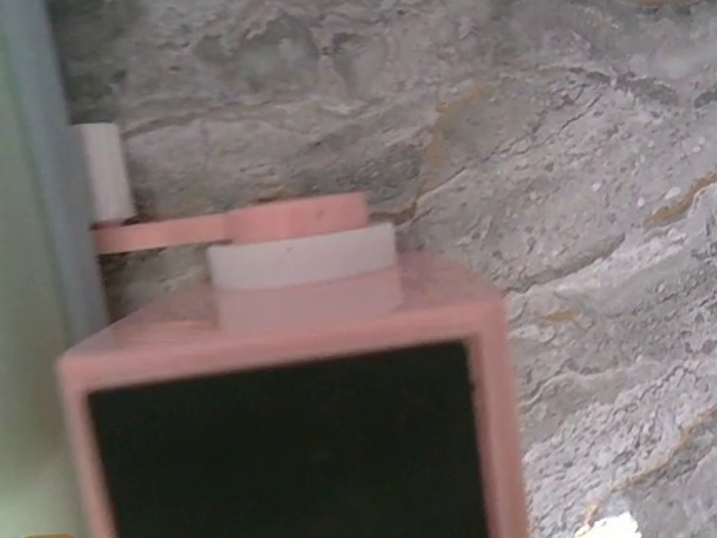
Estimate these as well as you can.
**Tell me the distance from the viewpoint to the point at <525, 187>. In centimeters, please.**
It's roughly 14.7 centimeters from the lens.

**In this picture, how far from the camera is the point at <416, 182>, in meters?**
0.147 meters, roughly.

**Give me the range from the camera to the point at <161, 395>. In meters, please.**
Somewhere near 0.072 meters.

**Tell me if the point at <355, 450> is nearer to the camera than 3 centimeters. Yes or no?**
No.

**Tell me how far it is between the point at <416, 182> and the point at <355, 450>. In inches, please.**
It's about 3.4 inches.

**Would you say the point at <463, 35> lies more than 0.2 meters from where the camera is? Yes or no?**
No.

